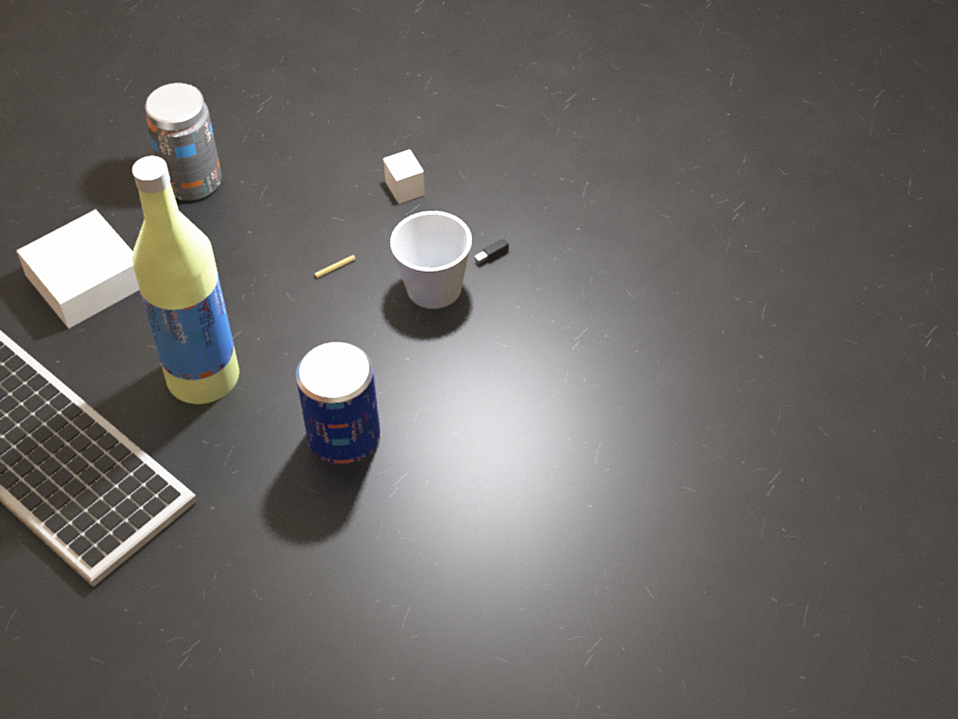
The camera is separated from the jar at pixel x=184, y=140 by 5.7 feet.
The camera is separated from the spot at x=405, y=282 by 5.5 feet.
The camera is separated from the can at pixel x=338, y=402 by 4.9 feet.
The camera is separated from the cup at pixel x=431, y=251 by 5.6 feet.
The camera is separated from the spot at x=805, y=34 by 6.5 feet.
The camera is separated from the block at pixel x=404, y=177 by 5.8 feet.
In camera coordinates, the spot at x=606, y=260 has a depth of 5.7 feet.
